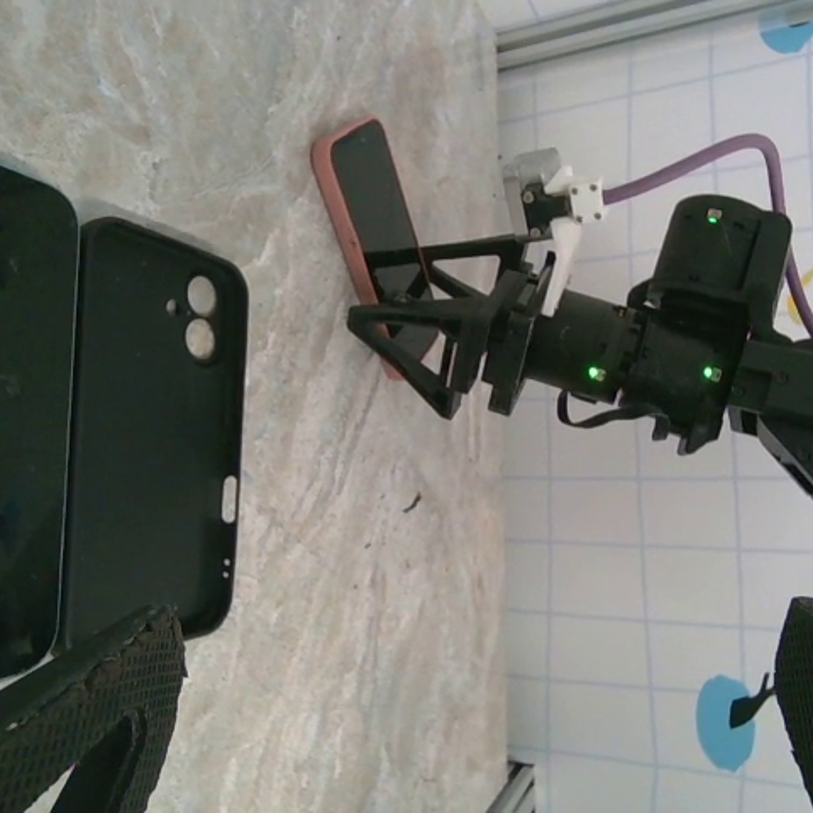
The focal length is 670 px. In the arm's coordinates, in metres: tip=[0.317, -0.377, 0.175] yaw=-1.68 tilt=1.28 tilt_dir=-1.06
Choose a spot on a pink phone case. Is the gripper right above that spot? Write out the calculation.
Pink phone case: at (324, 148)
Where the gripper would land: left of the image
Gap right in the image ≈ 0.186 m
Gap up in the image ≈ 0.199 m
Image right, in the arm's axes = (cos(yaw), sin(yaw)) = (cos(-1.68), sin(-1.68)) = (-0.109, -0.994)
Image up, in the arm's axes = (-sin(yaw), cos(yaw)) = (0.994, -0.109)
Move = gap right × image right + gap up × image up = 0.186 × (-0.109, -0.994) + 0.199 × (0.994, -0.109) = (0.178, -0.207) m
Goal = tip + move = (0.317, -0.377) + (0.178, -0.207) = (0.495, -0.584) m
Length of the move = √(0.178² + (-0.207)²) = 0.273 m
Lined up (within 0.02 m)? 0.273 ≥ 0.02, so no
